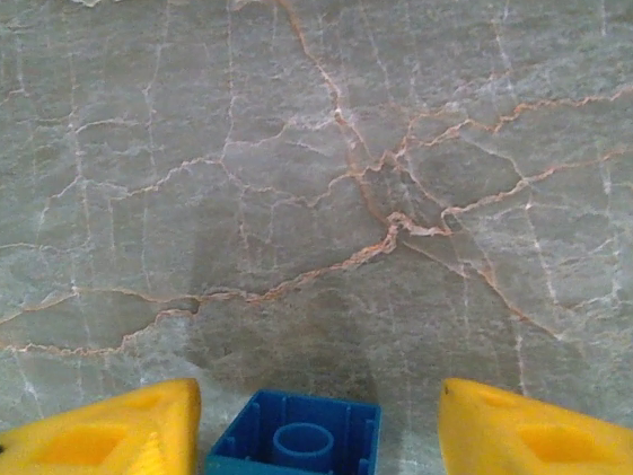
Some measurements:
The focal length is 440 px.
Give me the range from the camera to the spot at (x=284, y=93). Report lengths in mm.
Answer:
107 millimetres
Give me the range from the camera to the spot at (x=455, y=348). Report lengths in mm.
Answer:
103 millimetres
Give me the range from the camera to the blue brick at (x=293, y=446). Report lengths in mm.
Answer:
97 millimetres
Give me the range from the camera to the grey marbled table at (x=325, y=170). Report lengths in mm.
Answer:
106 millimetres
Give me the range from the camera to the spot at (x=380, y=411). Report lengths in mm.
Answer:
101 millimetres
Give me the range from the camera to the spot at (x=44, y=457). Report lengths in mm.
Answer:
65 millimetres
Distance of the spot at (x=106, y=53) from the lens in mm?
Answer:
115 millimetres
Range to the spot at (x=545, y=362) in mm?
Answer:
99 millimetres
